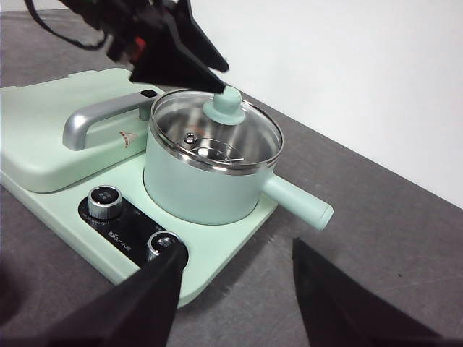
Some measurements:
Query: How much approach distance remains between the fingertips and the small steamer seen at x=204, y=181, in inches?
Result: That'd be 8.0 in.
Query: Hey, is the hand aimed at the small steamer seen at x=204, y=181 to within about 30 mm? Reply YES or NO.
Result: NO.
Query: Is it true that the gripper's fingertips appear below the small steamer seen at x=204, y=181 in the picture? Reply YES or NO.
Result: YES.
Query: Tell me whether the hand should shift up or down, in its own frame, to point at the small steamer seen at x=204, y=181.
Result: Shift down.
